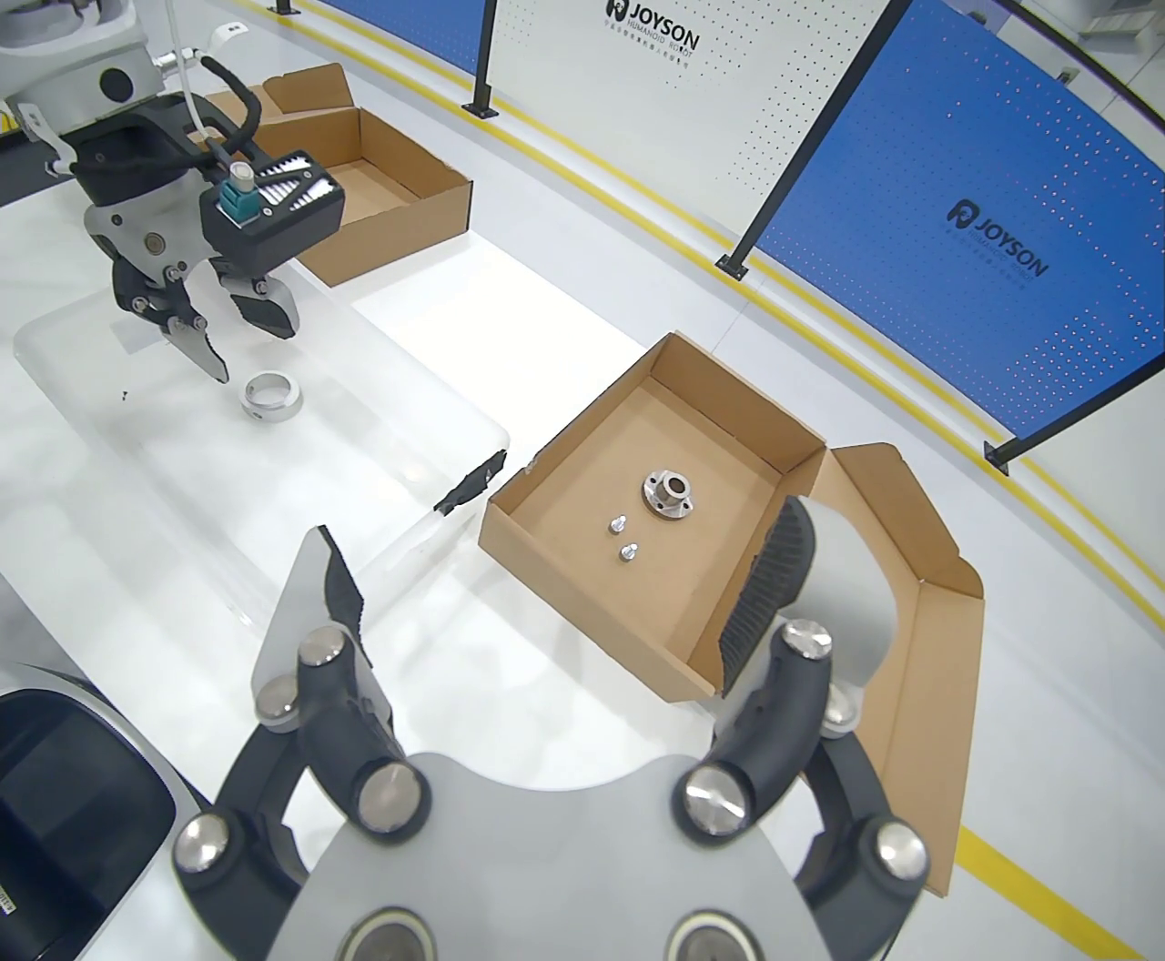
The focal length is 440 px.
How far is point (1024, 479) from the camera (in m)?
1.742
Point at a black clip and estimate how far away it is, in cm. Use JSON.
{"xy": [468, 481], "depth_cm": 29.5}
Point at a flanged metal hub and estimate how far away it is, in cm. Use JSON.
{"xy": [670, 492], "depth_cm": 43.3}
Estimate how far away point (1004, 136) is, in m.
1.153
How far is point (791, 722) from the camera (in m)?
0.068
